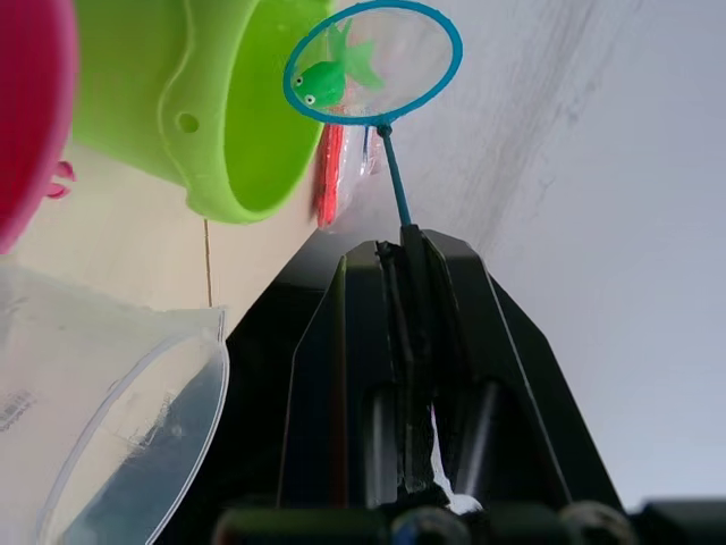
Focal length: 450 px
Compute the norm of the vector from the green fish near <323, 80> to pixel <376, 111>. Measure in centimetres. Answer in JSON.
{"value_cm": 2.5}

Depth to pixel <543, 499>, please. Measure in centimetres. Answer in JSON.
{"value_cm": 6.0}

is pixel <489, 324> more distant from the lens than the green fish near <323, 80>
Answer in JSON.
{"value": false}

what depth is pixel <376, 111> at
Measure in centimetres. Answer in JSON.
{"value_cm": 17.9}

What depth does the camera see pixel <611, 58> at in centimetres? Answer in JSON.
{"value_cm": 64.3}

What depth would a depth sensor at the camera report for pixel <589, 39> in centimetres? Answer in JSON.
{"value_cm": 64.8}

